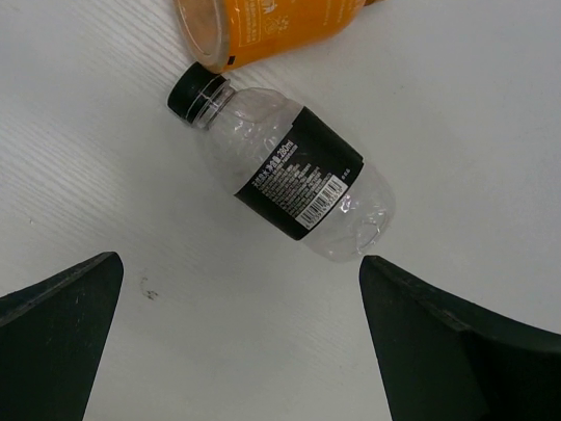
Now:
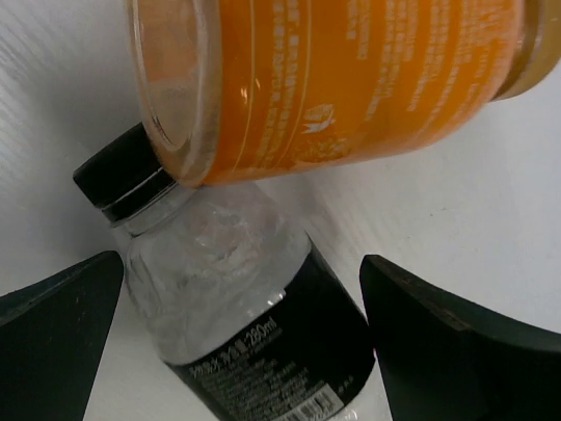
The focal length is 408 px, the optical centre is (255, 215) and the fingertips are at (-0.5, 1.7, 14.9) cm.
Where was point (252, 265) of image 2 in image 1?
[270, 117]
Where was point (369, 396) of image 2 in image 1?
[365, 185]
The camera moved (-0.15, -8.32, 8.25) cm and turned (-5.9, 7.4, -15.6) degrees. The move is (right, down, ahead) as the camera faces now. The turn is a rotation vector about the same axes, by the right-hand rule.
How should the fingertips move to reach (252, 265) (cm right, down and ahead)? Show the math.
Same point in image 1: (270, 117)
Lens distortion: small
Corrected for the turn = (270, 117) rotated by (5.9, -7.4, 15.6) degrees = (250, 73)
Disparity in y = 73 - 265 = -192 px
Pixels from centre = 73 - 215 = -142 px
Depth = (focal length * move down - pixels from centre * move ahead) / disparity = (408 * (-8.32) - (-142) * 8.25) / (-192) = (-3394.56 - (-1171.5)) / (-192) = -2223.06 / (-192) = 11.6 cm
Right of the camera = (x - centre x) * depth / focal length = (252 - 255) * 11.6 / 408 = -0.1 cm
Down from the camera = (y - centre y) * depth / focal length = (265 - 215) * 11.6 / 408 = 1.4 cm
From the fingertips = (right, down, depth) - fingertips = (-0.1, 1.4, 11.6) - (-0.5, 1.7, 14.9) = (0.4, -0.3, -3.3) cm
If I closed now, would that point be between the fingertips? no
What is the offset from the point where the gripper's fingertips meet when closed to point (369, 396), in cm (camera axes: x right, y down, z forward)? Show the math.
Same point in image 1: (365, 185)
Lens distortion: small
Corrected for the turn = (365, 185) rotated by (5.9, -7.4, 15.6) degrees = (321, 167)
Disparity in y = 167 - 396 = -229 px
Pixels from centre = 167 - 215 = -48 px
Depth = (focal length * move down - pixels from centre * move ahead) / disparity = (408 * (-8.32) - (-48) * 8.25) / (-229) = (-3394.56 - (-396)) / (-229) = -2998.56 / (-229) = 13.1 cm
Right of the camera = (x - centre x) * depth / focal length = (369 - 255) * 13.1 / 408 = 3.7 cm
Down from the camera = (y - centre y) * depth / focal length = (396 - 215) * 13.1 / 408 = 5.8 cm
From the fingertips = (right, down, depth) - fingertips = (3.7, 5.8, 13.1) - (-0.5, 1.7, 14.9) = (4.2, 4.1, -1.8) cm
If I closed now, would that point be between the fingertips? maybe
